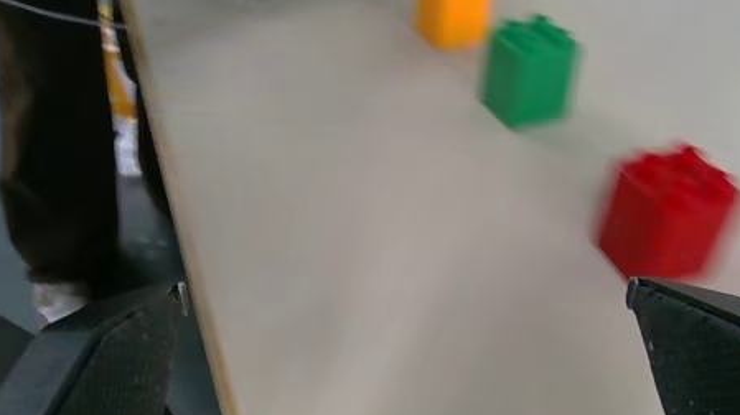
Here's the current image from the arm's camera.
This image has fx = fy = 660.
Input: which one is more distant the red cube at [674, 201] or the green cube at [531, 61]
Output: the green cube
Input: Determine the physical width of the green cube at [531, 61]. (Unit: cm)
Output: roughly 3.9 cm
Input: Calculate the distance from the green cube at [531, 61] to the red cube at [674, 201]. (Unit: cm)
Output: roughly 10.4 cm
